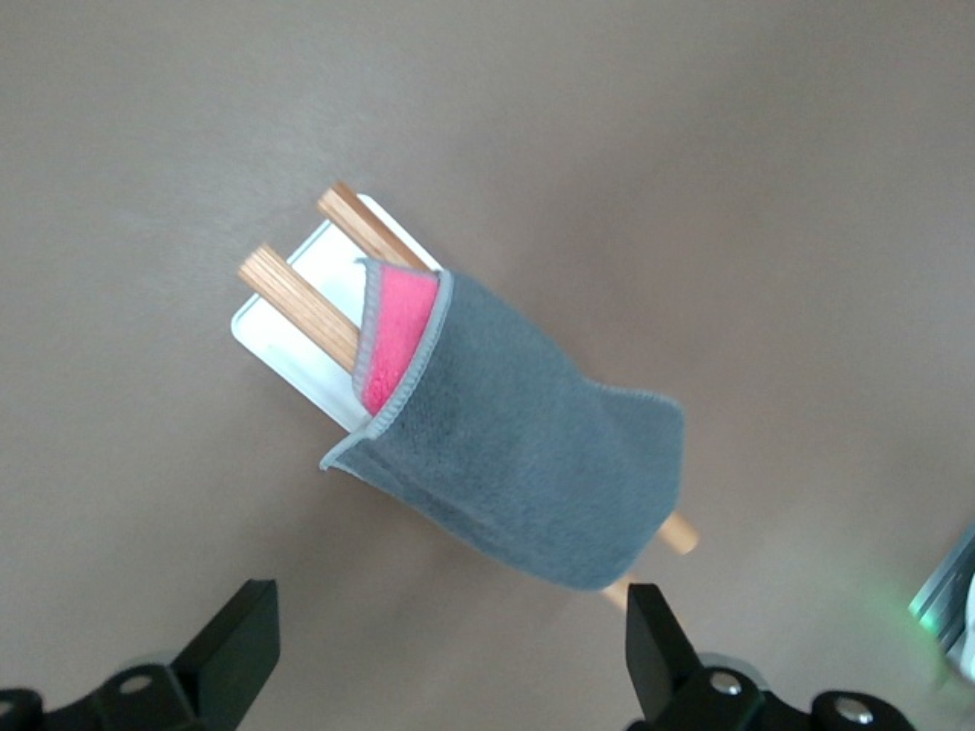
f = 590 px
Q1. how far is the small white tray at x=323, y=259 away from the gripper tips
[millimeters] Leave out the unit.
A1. 224

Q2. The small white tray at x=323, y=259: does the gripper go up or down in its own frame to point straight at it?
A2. up

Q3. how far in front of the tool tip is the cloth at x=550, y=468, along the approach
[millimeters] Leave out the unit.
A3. 78

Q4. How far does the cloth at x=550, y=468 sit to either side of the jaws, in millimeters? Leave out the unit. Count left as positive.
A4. -34

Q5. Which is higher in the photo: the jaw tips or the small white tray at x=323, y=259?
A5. the small white tray at x=323, y=259

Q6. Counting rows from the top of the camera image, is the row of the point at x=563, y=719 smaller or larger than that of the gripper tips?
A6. larger

